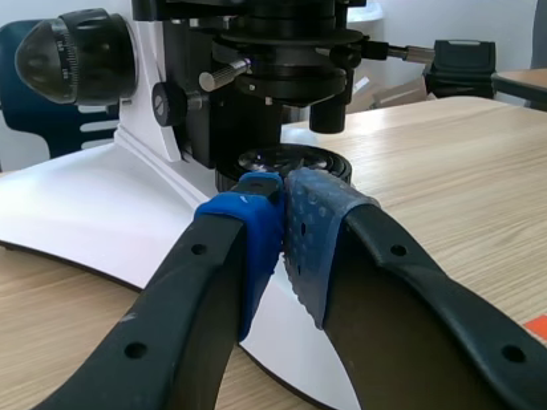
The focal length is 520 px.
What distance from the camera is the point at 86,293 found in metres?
0.293

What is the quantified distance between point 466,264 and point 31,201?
0.270 metres

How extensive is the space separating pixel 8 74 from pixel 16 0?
0.162 metres

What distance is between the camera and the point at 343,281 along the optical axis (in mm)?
105

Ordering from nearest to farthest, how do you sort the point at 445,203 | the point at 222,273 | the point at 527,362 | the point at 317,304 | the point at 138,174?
1. the point at 527,362
2. the point at 222,273
3. the point at 317,304
4. the point at 138,174
5. the point at 445,203

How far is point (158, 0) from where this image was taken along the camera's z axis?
0.160 metres

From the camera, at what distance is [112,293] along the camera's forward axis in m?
0.294

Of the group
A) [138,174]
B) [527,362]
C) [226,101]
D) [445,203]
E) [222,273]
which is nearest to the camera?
[527,362]

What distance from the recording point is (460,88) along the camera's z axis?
2133mm

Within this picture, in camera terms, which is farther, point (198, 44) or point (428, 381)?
point (198, 44)

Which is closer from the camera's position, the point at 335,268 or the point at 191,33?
the point at 335,268

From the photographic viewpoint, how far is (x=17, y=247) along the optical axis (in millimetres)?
315

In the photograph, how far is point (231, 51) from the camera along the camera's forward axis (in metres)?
0.203

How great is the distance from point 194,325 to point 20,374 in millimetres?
199

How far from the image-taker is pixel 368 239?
0.095 m

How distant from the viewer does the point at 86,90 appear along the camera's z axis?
282 mm

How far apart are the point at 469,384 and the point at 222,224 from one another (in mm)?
51

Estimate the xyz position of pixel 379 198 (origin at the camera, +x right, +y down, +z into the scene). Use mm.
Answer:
(84, -5, 429)

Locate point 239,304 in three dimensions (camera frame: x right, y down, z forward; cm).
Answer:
(-0.7, 2.1, 10.8)

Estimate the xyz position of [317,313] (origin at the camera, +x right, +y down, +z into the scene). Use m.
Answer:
(0.010, 0.024, 0.117)

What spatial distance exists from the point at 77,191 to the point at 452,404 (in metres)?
0.257

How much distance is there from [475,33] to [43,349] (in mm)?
2288

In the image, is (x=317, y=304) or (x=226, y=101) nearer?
(x=317, y=304)
